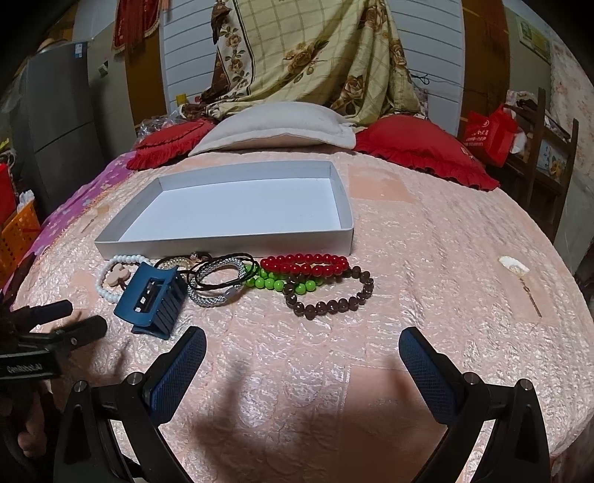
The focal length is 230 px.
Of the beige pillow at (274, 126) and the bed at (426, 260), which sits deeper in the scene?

The more distant is the beige pillow.

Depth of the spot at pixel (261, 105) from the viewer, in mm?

The depth is 534 millimetres.

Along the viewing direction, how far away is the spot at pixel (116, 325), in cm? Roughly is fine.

It's 17 centimetres away.

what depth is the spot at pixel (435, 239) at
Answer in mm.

246 millimetres, roughly.

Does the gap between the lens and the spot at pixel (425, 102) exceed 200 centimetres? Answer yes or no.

no

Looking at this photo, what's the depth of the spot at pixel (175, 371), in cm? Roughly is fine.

7 centimetres.

